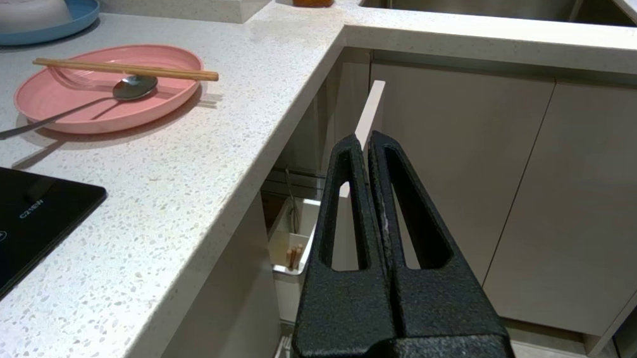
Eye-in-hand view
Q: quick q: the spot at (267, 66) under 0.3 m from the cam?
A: No.
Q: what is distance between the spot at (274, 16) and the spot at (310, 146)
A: 0.248 m.
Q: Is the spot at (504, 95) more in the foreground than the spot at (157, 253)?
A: No.
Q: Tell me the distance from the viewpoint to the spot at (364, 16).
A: 0.733 m.
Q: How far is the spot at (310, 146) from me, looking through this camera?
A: 0.804 m.
